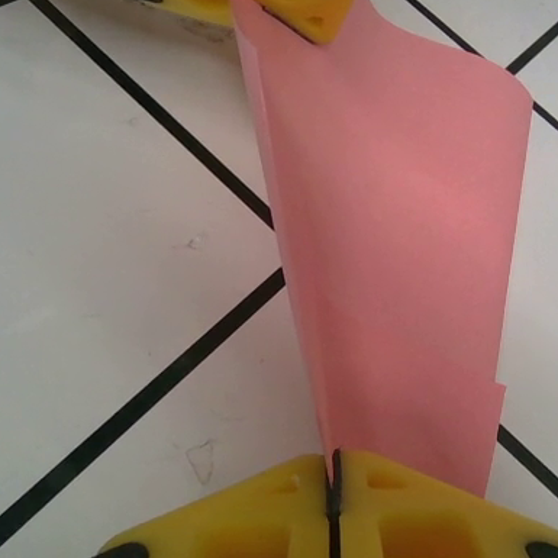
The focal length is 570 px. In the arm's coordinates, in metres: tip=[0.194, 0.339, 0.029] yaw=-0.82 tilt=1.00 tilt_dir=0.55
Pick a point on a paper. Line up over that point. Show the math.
Paper: at (410, 241)
Going straight down, the gripper lands at: (303, 503)
Gap right in the picture ≈ 0.025 m
Gap up in the picture ≈ 0.059 m
Picture right, in the arm's axes = (cos(yaw), sin(yaw)) = (cos(-0.82), sin(-0.82)) = (0.682, -0.731)
Picture up, in the arm's axes = (-sin(yaw), cos(yaw)) = (0.731, 0.682)
Move = gap right × picture right + gap up × picture up = 0.025 × (0.682, -0.731) + 0.059 × (0.731, 0.682) = (0.060, 0.022) m
Goal = tip + move = (0.194, 0.339) + (0.060, 0.022) = (0.254, 0.361) m
Distance to move = √(0.060² + 0.022²) = 0.064 m
Lined up already (within 0.02 m)? 0.064 ≥ 0.02, so no
